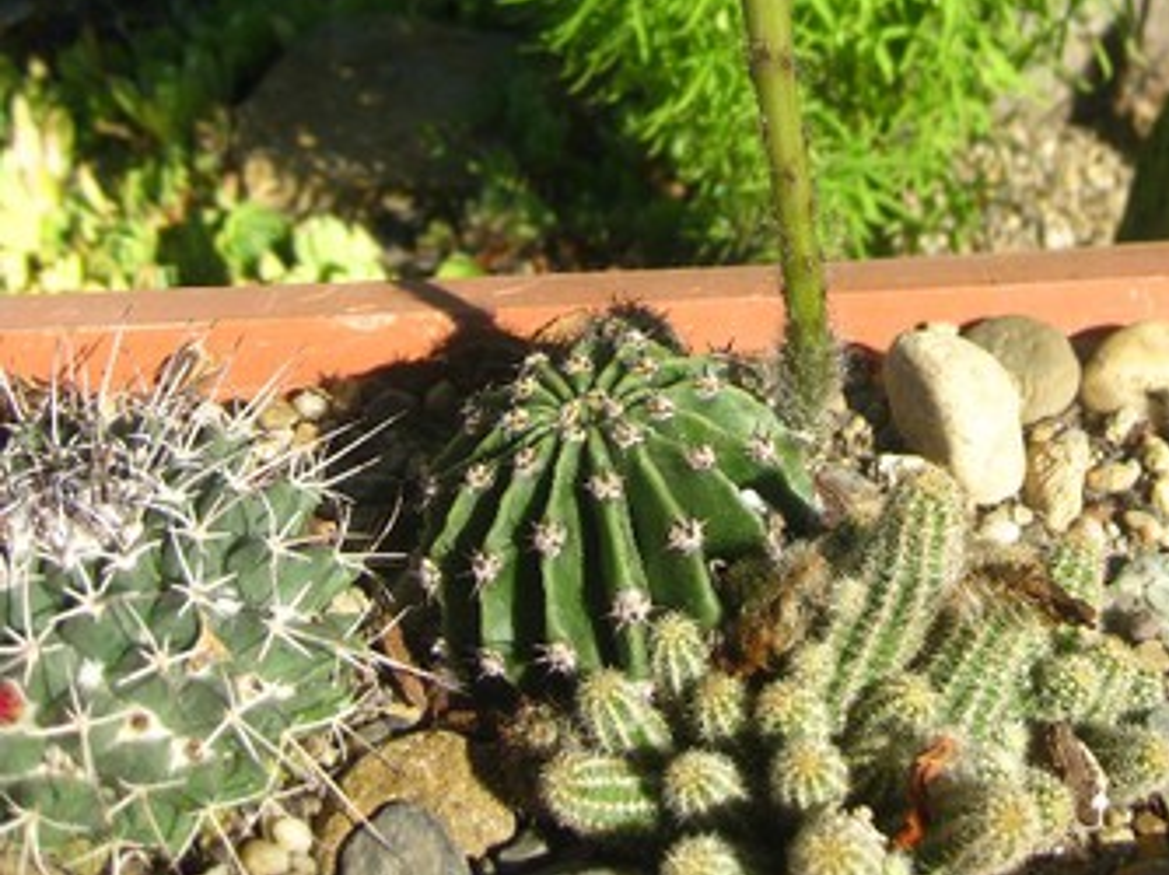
<question>Now find how far the large rock at pixel (421, 785) is from the ribbed cactus body at pixel (883, 726).</question>
<answer>I get 3.4 in.</answer>
<question>Now find how far the white stone at pixel (957, 411) is from the point at (1041, 610).</question>
<answer>I get 3.1 in.</answer>
<question>Now find how far the point at (953, 278) is from the point at (372, 565).</question>
<answer>I get 6.0 in.</answer>
<question>Range to the large rock at pixel (421, 785)?</question>
<answer>Depth: 23.5 in.</answer>
<question>Which is the more faraway one, the white stone at pixel (957, 411) or the ribbed cactus body at pixel (883, 726)?</question>
<answer>The white stone.</answer>
